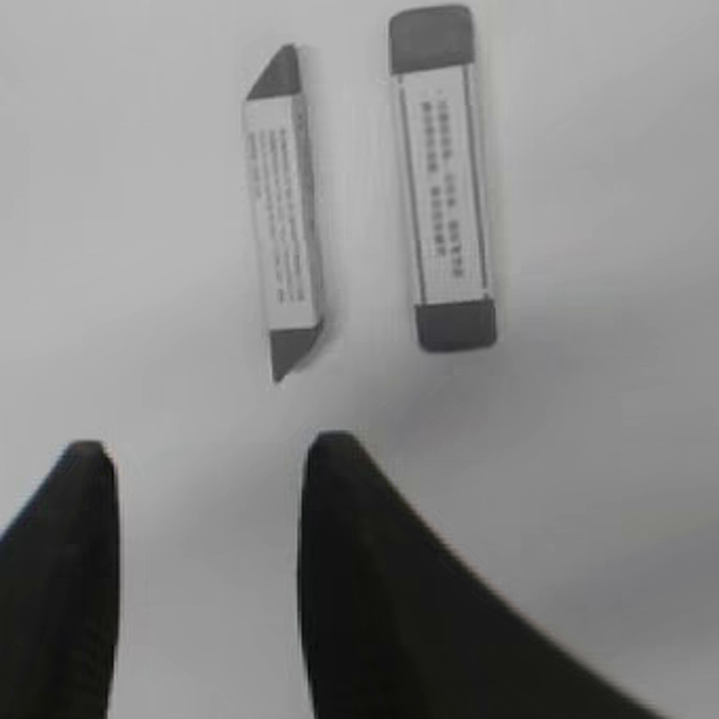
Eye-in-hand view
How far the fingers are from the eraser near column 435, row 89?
10.5 cm.
